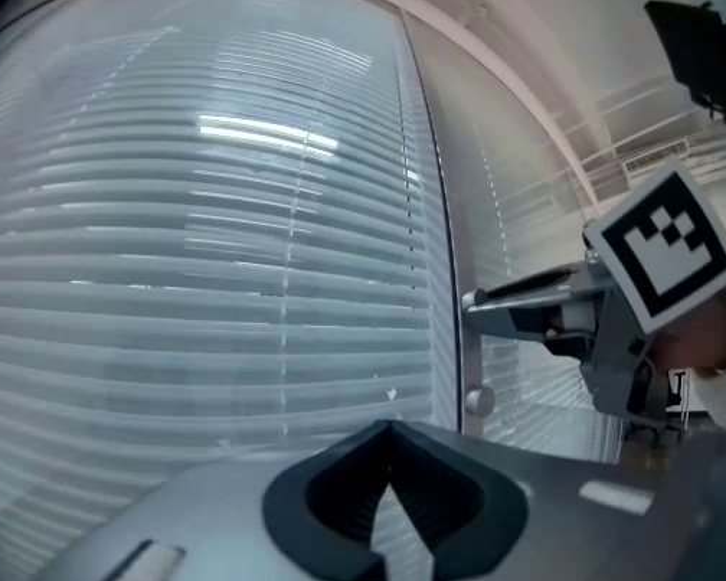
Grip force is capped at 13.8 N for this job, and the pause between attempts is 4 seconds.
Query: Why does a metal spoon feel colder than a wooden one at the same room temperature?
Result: Metal conducts heat away from your hand faster than wood does.
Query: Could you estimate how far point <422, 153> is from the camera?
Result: 23.2 cm
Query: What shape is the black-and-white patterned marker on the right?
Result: It is a square, tilted at an angle.
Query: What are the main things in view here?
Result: Slatted blinds behind glass, two grippers, a black-and-white square marker, round knobs and part of a ceiling are in view.
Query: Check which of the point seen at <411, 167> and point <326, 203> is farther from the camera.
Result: the point seen at <411, 167>
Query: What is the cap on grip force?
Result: 13.8 N
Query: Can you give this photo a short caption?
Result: A gripper reaches toward a knob beside a glass panel with blinds.
